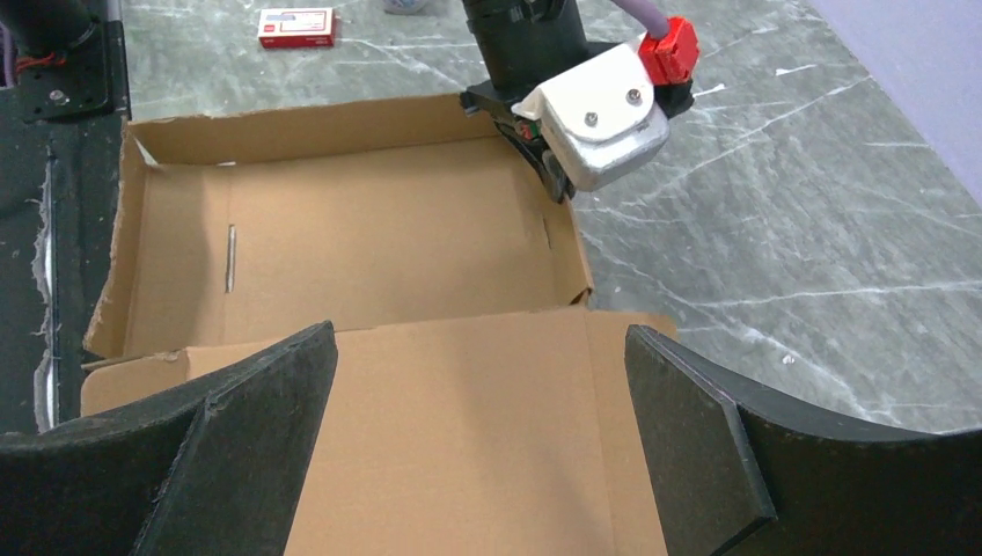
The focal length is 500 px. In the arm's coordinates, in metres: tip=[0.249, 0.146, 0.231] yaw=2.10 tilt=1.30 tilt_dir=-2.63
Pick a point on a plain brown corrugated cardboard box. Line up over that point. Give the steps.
Plain brown corrugated cardboard box: at (403, 234)
Going straight down, the gripper lands at: (474, 424)
Gap right in the image ≈ -0.061 m
Gap up in the image ≈ 0.156 m
Image right, in the arm's axes = (cos(yaw), sin(yaw)) = (cos(2.10), sin(2.10)) = (-0.505, 0.863)
Image up, in the arm's axes = (-sin(yaw), cos(yaw)) = (-0.863, -0.505)
Move = gap right · image right + gap up · image up = -0.061 · (-0.505, 0.863) + 0.156 · (-0.863, -0.505) = (-0.104, -0.131) m
New position = tip + move = (0.249, 0.146) + (-0.104, -0.131) = (0.145, 0.015) m
Length of the move = √((-0.104)² + (-0.131)²) = 0.167 m
Lined up to begin with (within 0.02 m)? 0.167 ≥ 0.02, so no
